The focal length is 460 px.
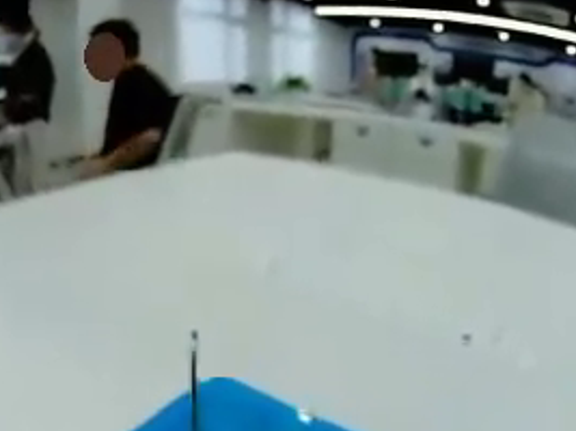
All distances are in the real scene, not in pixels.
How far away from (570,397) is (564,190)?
3.768ft

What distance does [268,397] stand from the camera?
192mm

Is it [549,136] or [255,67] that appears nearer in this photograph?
[549,136]

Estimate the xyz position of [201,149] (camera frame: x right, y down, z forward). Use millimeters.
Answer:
(-598, -471, 3182)

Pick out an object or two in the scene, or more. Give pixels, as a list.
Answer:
- tweezers (193, 406)

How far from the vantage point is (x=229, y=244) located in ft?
1.727

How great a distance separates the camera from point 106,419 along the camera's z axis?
23.5 centimetres

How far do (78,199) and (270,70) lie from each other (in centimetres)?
524.1

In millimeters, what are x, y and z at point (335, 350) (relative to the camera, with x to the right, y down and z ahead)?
(38, 100, 334)

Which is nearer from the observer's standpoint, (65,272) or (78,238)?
(65,272)

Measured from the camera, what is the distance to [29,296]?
36.5 centimetres

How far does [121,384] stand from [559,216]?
4.437 ft

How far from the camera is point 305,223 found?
62.8cm

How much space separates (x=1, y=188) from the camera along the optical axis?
1838 millimetres

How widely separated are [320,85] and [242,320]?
232.98 inches

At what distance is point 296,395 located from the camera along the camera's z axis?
27.9 cm

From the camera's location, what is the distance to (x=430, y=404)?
27.8 centimetres

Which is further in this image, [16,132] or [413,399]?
[16,132]
